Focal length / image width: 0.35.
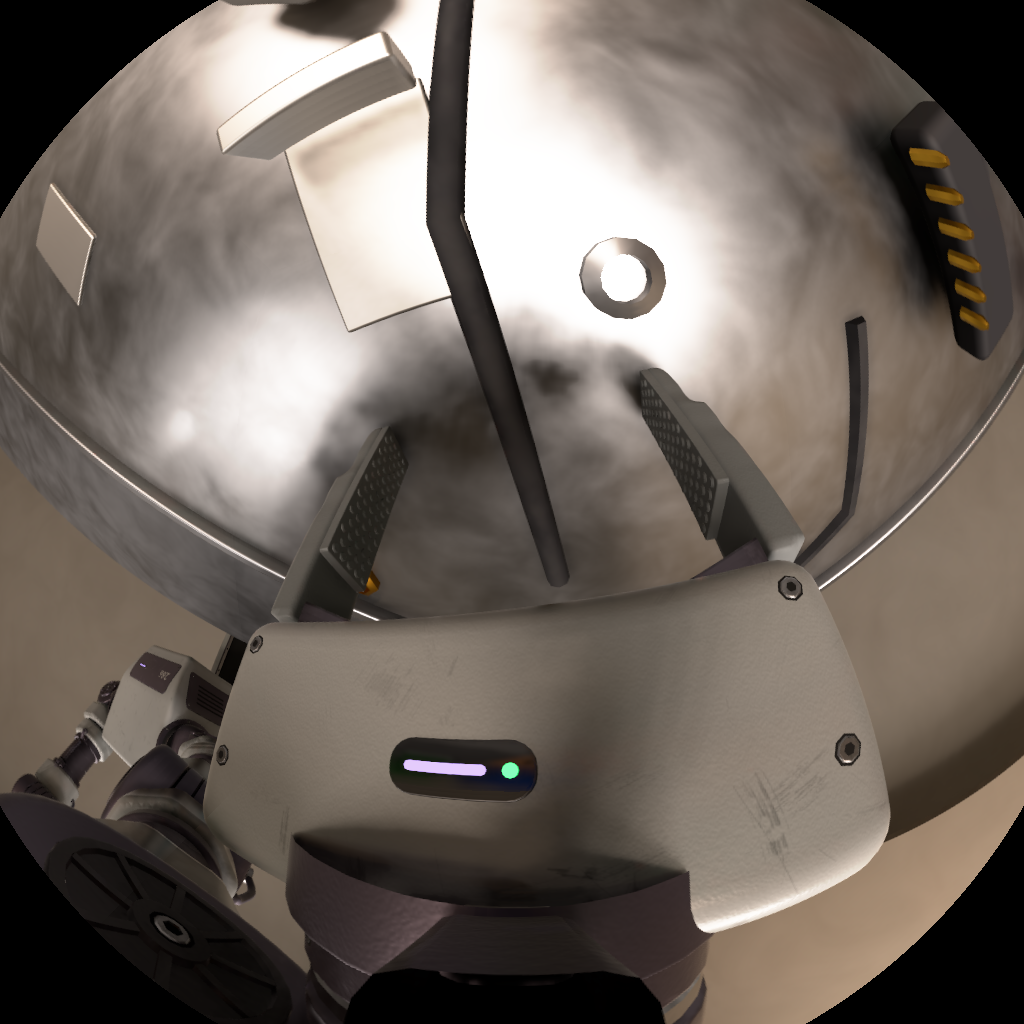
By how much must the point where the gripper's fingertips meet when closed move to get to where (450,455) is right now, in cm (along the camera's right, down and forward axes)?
(-2.8, 1.3, 1.4)

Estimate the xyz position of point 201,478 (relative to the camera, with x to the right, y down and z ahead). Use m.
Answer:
(-0.194, -0.021, 0.162)

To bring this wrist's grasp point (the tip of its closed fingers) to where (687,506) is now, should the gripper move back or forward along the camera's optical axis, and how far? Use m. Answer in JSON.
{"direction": "forward", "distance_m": 0.031}

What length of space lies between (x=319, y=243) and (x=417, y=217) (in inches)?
1.47

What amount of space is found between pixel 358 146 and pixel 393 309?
65mm

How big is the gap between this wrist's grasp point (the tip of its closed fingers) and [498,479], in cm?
3.3

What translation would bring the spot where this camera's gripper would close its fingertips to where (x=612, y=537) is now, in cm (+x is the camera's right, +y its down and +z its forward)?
(5.4, 5.2, 4.8)

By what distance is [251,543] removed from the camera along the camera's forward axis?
0.201 m

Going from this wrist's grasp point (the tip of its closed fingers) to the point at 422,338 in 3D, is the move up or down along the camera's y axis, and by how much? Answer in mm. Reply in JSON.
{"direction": "up", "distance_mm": 26}

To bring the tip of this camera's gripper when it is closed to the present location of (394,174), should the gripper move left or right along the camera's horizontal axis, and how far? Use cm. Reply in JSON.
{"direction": "left", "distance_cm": 3.9}

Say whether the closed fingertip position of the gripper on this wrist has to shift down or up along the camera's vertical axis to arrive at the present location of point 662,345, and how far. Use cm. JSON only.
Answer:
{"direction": "up", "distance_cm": 2.5}

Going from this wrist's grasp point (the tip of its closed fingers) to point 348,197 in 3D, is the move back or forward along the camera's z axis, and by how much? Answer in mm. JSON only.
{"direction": "back", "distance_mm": 64}

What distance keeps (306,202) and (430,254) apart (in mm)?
53

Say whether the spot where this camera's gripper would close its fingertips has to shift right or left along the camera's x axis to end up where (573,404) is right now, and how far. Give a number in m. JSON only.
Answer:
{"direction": "right", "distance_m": 0.024}

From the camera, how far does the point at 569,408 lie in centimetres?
13.8

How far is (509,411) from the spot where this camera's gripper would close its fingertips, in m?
0.008

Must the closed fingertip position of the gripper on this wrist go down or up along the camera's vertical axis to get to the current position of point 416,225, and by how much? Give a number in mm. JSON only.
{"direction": "up", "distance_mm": 56}

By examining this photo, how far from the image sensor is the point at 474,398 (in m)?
0.136

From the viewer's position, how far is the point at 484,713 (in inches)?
1.56

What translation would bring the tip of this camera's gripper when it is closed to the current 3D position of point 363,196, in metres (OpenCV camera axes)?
(-0.050, -0.067, -0.063)
